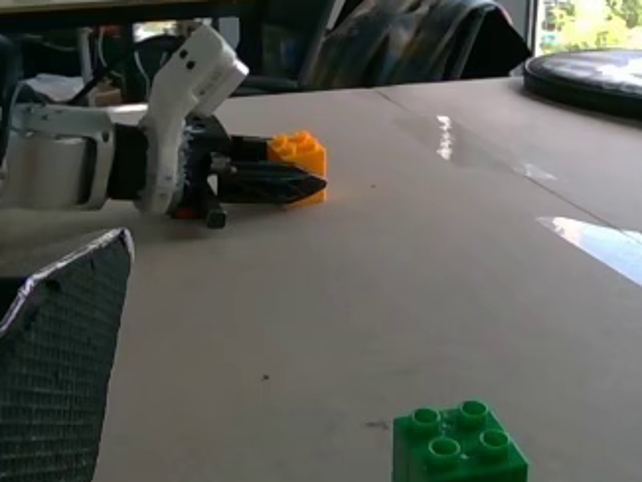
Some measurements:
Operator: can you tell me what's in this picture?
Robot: a white and black robot arm holds an orange toy block on a pale tabletop, with a green toy block in the foreground and a draped chair behind the table.
Operator: What's the distance to the point at [403, 133] from the camera position?
Robot: The camera is 690 mm from the point at [403, 133].
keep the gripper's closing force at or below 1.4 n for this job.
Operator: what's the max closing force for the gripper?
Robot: the gripper's closing force is capped at 1.4 n.
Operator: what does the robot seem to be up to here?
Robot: gripping or moving toy blocks
Operator: Quick one: how much further out is the yellow cube at [297, 155] than the point at [257, 257]?
Robot: Just about 71 mm.
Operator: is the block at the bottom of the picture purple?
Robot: no, it's green
